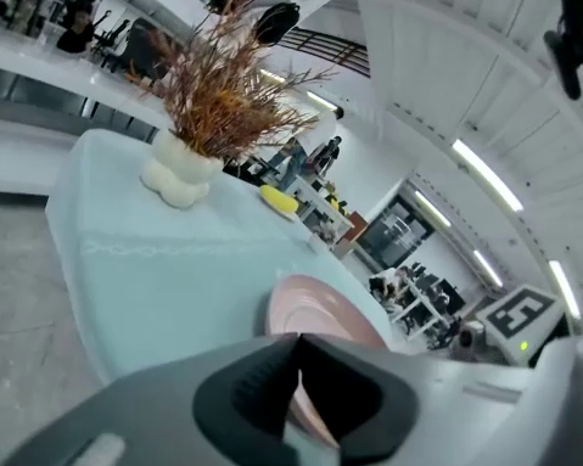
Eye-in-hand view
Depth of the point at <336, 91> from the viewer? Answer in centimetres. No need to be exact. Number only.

383

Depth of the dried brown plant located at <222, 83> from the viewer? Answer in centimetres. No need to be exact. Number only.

15

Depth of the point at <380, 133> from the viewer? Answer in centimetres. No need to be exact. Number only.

363

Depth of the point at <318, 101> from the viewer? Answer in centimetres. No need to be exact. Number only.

409

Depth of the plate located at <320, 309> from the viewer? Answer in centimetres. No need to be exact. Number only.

28

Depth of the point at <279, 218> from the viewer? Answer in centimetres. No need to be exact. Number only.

55

